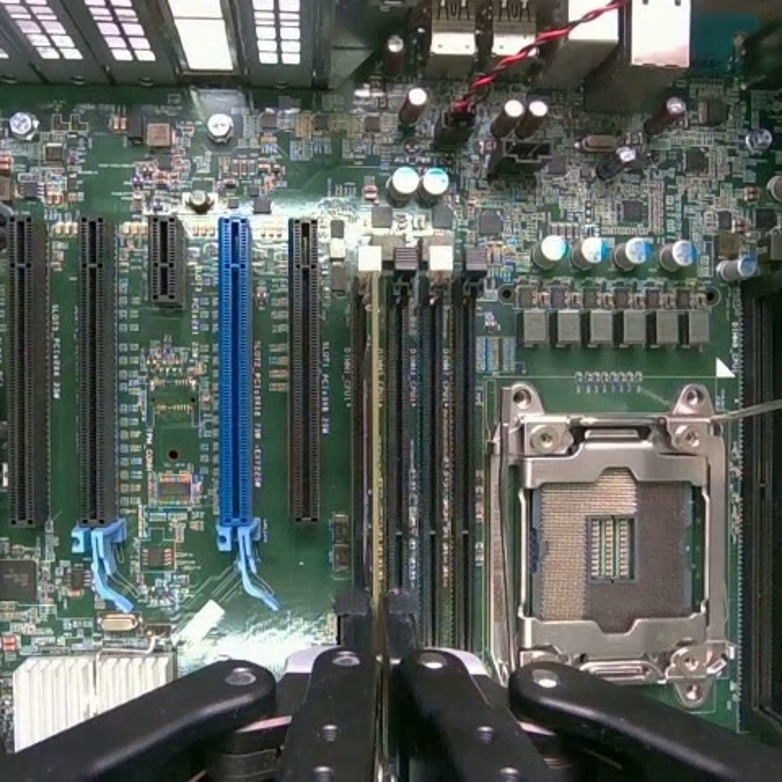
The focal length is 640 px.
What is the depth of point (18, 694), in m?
0.18
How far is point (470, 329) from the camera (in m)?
0.20
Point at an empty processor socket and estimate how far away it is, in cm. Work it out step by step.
Pixel: (615, 522)
Opposite edges: (514, 544), (727, 546)
Size in pixels = √((727 − 514)² + (546 − 544)²) = 213 px
True size ≈ 7.0 cm
Depth = focal length × true size / size in pixels = 640 × 7.0 / 213 = 21.0 cm
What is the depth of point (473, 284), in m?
0.19
